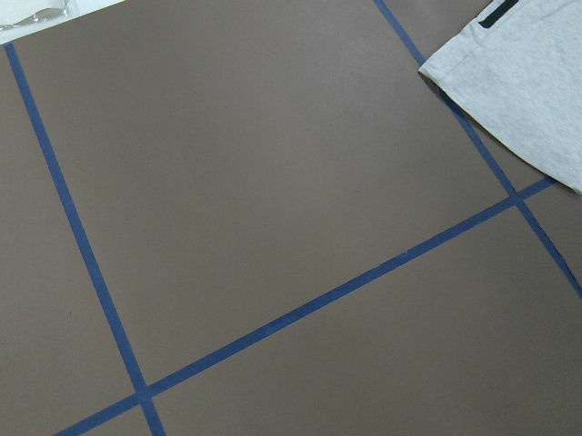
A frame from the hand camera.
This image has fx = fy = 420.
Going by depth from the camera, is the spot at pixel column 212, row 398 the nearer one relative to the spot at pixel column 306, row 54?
yep
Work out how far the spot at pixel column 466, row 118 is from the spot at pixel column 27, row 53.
Around 48.0 cm, point to point.
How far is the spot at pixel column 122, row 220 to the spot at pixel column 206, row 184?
~8.7 cm
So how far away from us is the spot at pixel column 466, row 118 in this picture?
It's about 45.9 cm away.
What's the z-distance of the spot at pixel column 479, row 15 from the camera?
Around 49.7 cm.
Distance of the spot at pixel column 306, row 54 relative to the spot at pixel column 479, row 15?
Roughly 21.4 cm.
